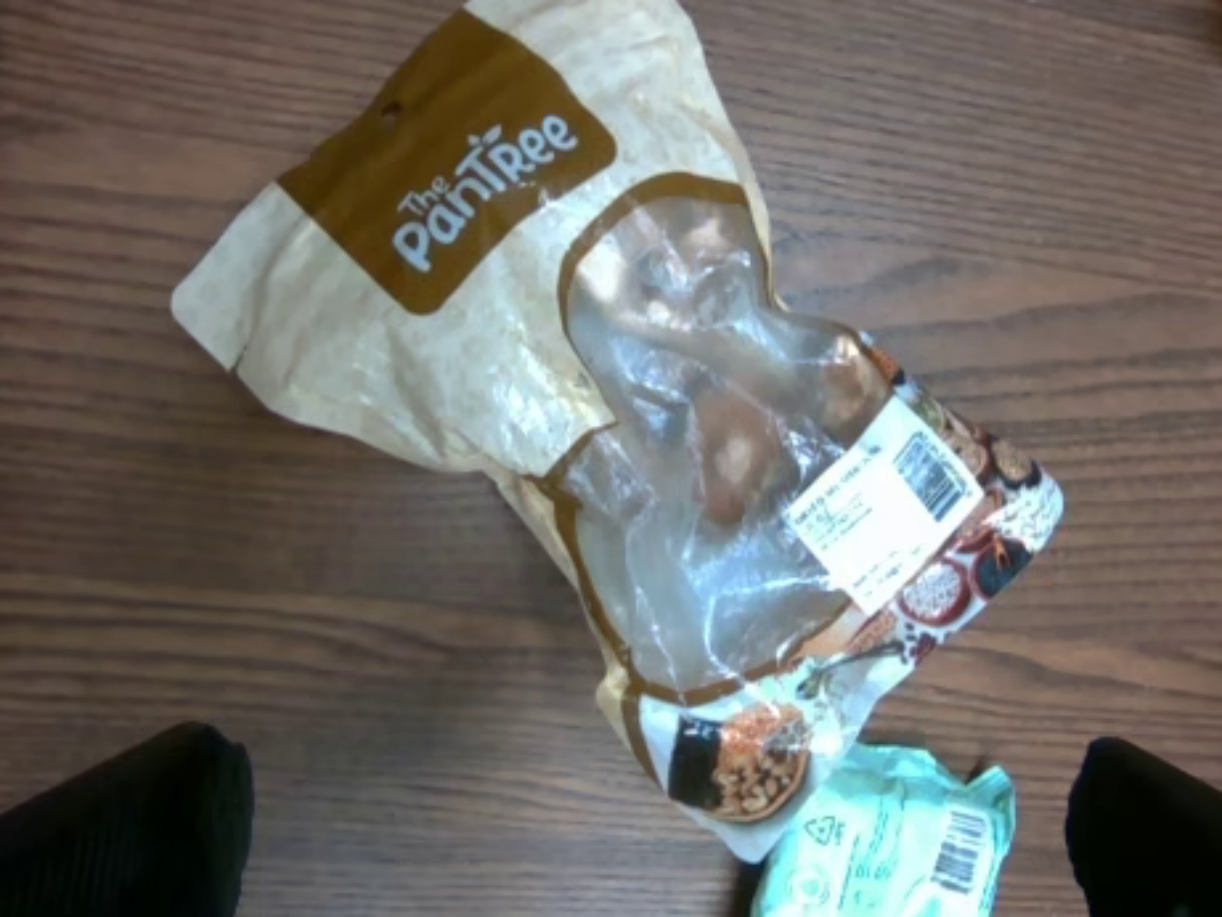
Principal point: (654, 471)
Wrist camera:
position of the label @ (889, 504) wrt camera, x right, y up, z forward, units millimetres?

(64, -9, 232)

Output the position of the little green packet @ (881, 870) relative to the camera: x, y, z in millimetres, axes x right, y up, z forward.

(69, -120, 257)

